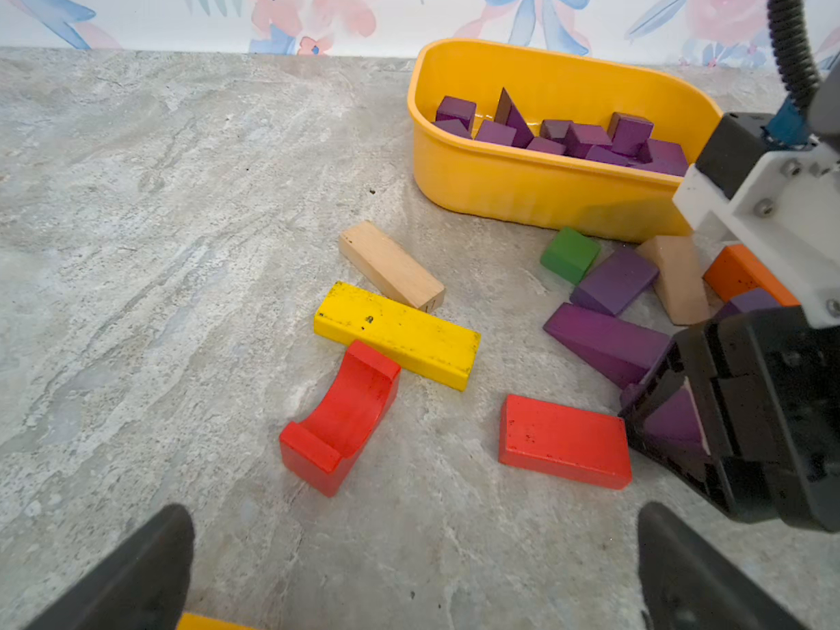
Swinging the camera right or left: which one points it more at the flat red block near (561, 443)?
right
Would sliding the flat red block near (561, 443) rightward in the image start closing the horizontal gap to the red arch near (345, 411)?
no
